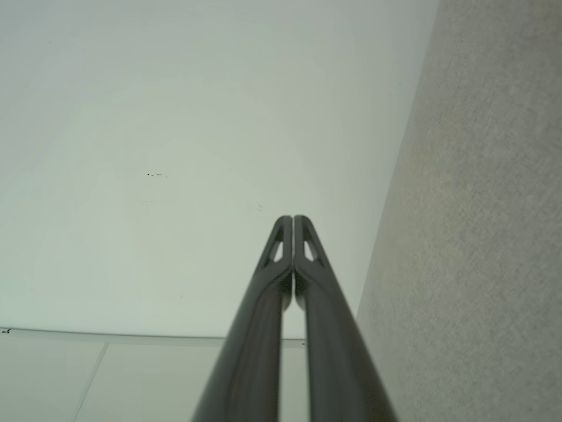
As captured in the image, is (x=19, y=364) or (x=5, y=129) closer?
(x=5, y=129)

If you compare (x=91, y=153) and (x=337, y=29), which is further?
(x=91, y=153)

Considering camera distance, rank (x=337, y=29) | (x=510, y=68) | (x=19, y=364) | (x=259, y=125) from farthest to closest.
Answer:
(x=19, y=364) → (x=259, y=125) → (x=337, y=29) → (x=510, y=68)

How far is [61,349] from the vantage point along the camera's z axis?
3.005 ft

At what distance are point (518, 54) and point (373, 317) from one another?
412mm

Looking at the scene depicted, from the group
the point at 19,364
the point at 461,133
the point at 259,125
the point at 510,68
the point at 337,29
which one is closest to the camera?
the point at 510,68

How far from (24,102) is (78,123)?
116mm

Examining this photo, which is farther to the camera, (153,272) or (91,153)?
(153,272)

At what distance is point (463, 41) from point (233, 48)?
0.42m

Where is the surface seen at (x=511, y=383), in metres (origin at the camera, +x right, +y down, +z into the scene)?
(0.147, 0.110, 0.172)

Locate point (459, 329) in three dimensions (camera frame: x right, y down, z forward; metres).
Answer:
(0.145, 0.097, 0.226)

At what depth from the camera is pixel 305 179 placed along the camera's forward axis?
0.68 m

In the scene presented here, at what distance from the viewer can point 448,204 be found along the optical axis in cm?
24.6

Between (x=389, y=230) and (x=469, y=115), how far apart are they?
21.9cm

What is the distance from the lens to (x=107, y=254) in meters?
0.85

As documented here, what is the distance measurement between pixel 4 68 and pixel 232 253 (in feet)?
2.13

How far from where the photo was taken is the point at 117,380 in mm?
827

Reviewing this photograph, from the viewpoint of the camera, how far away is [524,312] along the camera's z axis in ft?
0.54

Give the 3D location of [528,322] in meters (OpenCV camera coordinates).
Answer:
(0.147, 0.067, 0.161)

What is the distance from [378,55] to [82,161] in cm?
69.6

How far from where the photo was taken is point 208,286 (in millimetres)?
918

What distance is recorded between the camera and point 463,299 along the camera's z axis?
221mm

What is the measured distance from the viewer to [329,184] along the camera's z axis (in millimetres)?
679
